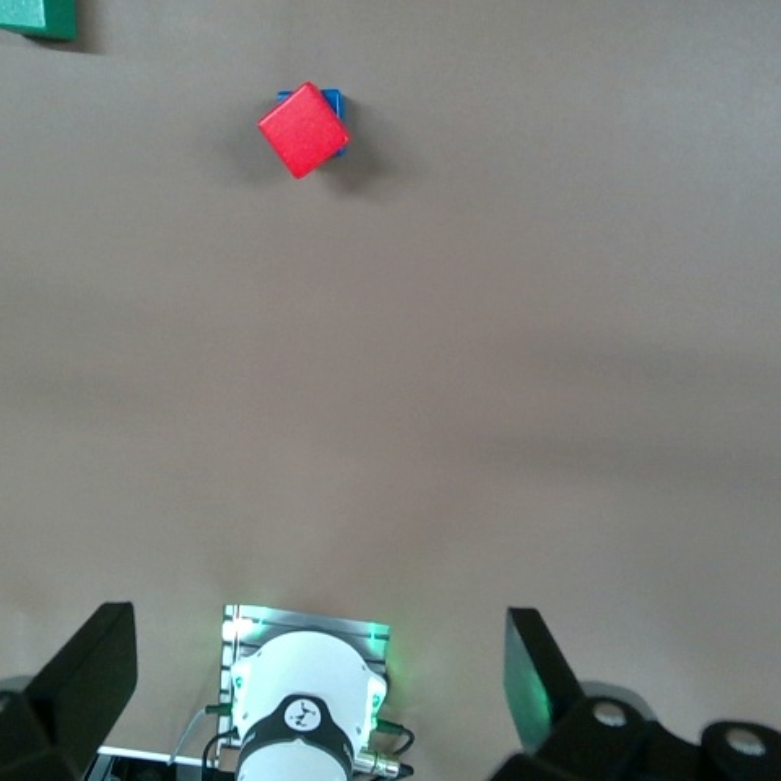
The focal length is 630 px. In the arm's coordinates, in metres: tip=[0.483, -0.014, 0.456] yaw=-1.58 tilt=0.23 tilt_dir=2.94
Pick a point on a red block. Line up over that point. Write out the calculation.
Red block: at (305, 130)
Spot straight below the gripper: (373, 292)
Offset right in the picture ≈ -0.046 m
Offset up in the picture ≈ 0.138 m
Picture right, in the arm's axes = (cos(yaw), sin(yaw)) = (cos(-1.58), sin(-1.58)) = (-0.009, -1.000)
Picture up, in the arm's axes = (-sin(yaw), cos(yaw)) = (1.000, -0.009)
Move = offset right × picture right + offset up × picture up = -0.046 × (-0.009, -1.000) + 0.138 × (1.000, -0.009) = (0.138, 0.045) m
Goal = tip + move = (0.483, -0.014) + (0.138, 0.045) = (0.621, 0.031) m
Length of the move = √(0.138² + 0.045²) = 0.145 m
Already lined up (within 0.02 m)? 0.145 ≥ 0.02, so no
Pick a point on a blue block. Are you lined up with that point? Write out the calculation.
Blue block: at (334, 96)
Spot straight below the gripper: (373, 292)
Offset right in the picture ≈ -0.029 m
Offset up in the picture ≈ 0.166 m
Picture right, in the arm's axes = (cos(yaw), sin(yaw)) = (cos(-1.58), sin(-1.58)) = (-0.009, -1.000)
Picture up, in the arm's axes = (-sin(yaw), cos(yaw)) = (1.000, -0.009)
Move = offset right × picture right + offset up × picture up = -0.029 × (-0.009, -1.000) + 0.166 × (1.000, -0.009) = (0.166, 0.028) m
Goal = tip + move = (0.483, -0.014) + (0.166, 0.028) = (0.649, 0.014) m
Length of the move = √(0.166² + 0.028²) = 0.168 m
Lined up (within 0.02 m)? 0.168 ≥ 0.02, so no
